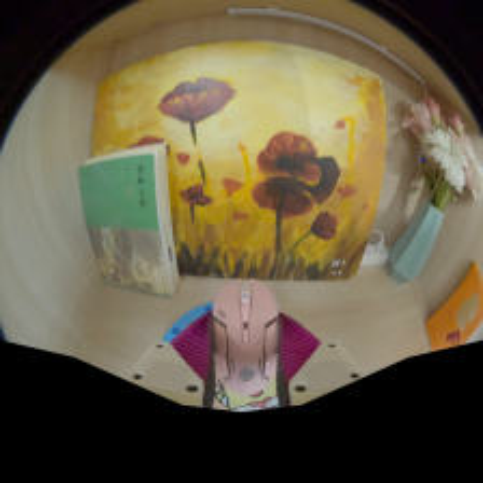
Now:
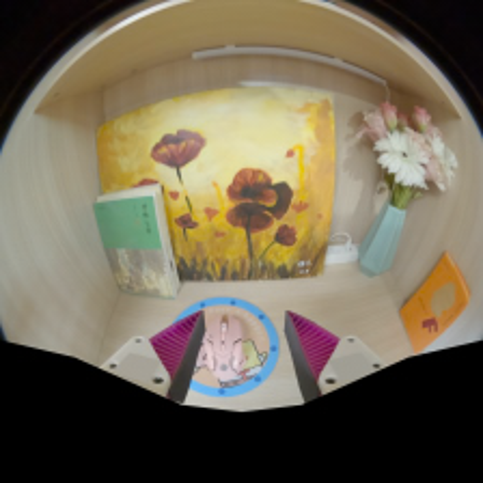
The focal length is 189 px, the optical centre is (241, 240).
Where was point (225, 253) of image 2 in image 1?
[244, 242]
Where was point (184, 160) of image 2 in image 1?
[202, 114]
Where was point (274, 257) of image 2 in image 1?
[307, 252]
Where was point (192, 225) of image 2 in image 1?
[204, 201]
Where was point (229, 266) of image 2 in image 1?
[247, 260]
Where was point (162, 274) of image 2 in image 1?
[157, 265]
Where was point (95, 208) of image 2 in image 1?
[80, 173]
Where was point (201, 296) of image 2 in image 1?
[206, 297]
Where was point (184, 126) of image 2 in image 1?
[208, 74]
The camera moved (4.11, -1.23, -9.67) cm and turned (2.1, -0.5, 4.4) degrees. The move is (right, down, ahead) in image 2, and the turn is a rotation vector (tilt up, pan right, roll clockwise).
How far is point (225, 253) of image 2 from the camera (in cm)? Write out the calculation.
Match in image 1: (244, 242)
Lens distortion: small
Corrected for the turn = (244, 242) rotated by (-2.1, 0.5, -4.4) degrees = (246, 249)
Disparity in x = 246 - 225 = 21 px
Pixels from centre = 246 - 241 = 5 px
Depth = (focal length × move right - pixels from centre × move ahead) / disparity = (189 × 4.11 - 5 × (-9.67)) / 21 = (776.79 - (-48.35)) / 21 = 825.14 / 21 = 39.3 cm
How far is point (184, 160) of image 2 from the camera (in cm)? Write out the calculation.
Match in image 1: (202, 114)
Lens distortion: too large to triangulate
Depth by eye ≈ 31.1 cm
